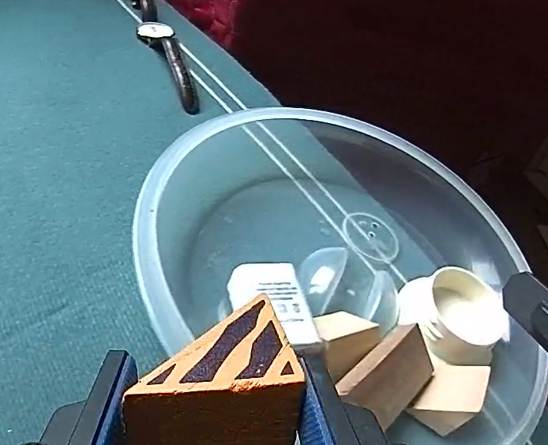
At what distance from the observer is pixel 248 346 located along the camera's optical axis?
114 mm

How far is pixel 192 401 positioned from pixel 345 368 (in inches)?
4.82

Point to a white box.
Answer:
[274, 295]

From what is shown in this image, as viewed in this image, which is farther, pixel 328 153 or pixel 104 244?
pixel 328 153

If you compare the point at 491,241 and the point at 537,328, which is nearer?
the point at 537,328

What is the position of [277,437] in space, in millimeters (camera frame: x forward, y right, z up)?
(107, 2, -50)

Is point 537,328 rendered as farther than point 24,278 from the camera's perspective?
No

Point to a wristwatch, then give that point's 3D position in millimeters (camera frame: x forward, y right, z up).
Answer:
(167, 50), at (333, -75, 126)

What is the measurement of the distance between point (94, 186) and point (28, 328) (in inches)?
3.61

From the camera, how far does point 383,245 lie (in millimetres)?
287

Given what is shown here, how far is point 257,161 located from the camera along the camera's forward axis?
30.1 cm

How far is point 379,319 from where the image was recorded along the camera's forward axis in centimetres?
24.2

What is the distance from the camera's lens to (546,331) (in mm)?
159

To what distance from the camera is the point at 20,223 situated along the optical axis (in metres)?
0.21

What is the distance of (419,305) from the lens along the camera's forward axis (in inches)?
9.53

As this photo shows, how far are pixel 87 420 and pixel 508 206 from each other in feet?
6.12

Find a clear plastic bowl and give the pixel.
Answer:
(163, 192)

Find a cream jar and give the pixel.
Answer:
(452,315)

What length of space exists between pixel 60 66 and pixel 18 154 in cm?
10.0

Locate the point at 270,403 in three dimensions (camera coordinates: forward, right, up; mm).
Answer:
(103, 0, -40)

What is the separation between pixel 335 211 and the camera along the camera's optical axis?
11.62 inches
